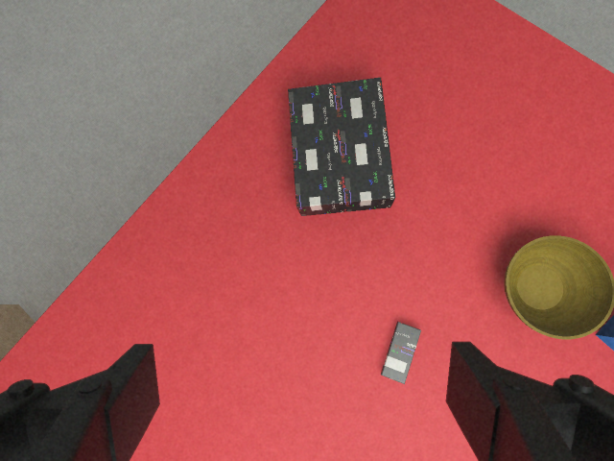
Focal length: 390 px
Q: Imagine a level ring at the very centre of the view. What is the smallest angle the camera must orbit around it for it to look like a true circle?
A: Roughly 12°.
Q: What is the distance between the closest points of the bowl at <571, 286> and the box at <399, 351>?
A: Roughly 10cm.
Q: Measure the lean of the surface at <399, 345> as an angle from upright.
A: Roughly 90°.
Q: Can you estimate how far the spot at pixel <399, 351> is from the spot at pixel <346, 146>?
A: Roughly 24cm.
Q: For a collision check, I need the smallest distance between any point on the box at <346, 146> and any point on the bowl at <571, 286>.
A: Roughly 14cm.
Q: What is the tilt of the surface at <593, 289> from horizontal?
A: Roughly 60°.
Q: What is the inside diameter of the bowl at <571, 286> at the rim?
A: Roughly 10cm.
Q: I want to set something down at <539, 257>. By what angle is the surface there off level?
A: Roughly 47°.
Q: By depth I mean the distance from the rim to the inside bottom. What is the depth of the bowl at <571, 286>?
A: Roughly 4cm.
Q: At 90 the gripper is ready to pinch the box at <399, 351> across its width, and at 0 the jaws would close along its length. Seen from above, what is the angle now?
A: Roughly 70°.
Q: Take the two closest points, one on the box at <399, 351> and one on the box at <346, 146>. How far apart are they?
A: Roughly 14cm.
